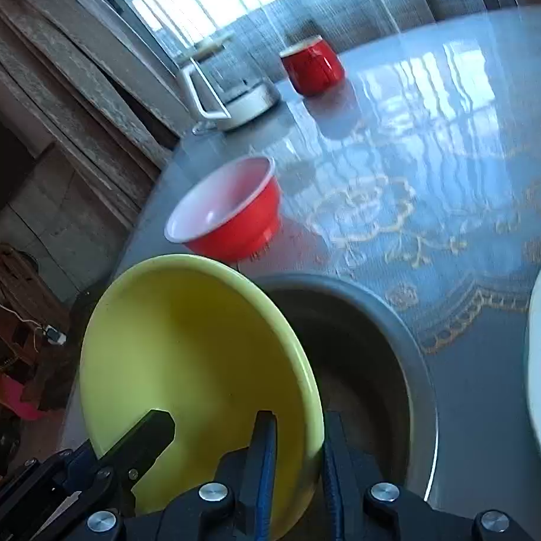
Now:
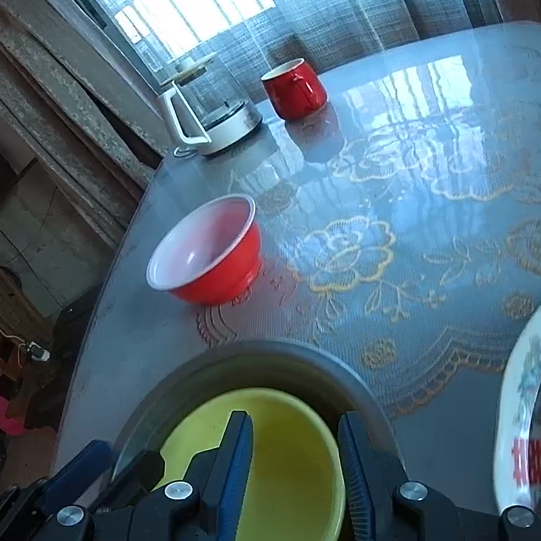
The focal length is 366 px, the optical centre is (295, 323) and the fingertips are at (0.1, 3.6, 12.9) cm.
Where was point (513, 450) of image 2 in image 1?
out of view
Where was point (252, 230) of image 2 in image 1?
[271, 186]
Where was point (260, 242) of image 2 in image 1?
[279, 200]
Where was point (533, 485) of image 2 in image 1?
out of view
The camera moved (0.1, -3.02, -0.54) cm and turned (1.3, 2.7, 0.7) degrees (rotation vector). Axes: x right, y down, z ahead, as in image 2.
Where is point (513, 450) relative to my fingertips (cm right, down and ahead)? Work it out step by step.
In image 1: out of view, so can't triangulate
Estimated depth ≈ 11.9 cm
Right of the camera ≈ 8.6 cm
Down from the camera ≈ 5.0 cm
From the fingertips = (right, down, depth) - fingertips = (8.6, 5.0, 11.9) - (0.1, 3.6, 12.9) = (8.5, 1.4, -1.0) cm
If I closed now, would that point be between the fingertips? no
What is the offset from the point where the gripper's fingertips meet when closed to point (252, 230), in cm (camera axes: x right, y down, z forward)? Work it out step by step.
In image 1: (271, 186)
Lens distortion: too large to triangulate
Estimated depth ≈ 28.5 cm
Right of the camera ≈ -3.4 cm
Down from the camera ≈ -7.4 cm
From the fingertips = (right, down, depth) - fingertips = (-3.4, -7.4, 28.5) - (0.1, 3.6, 12.9) = (-3.5, -11.0, 15.6) cm
If I closed now, would that point be between the fingertips? no
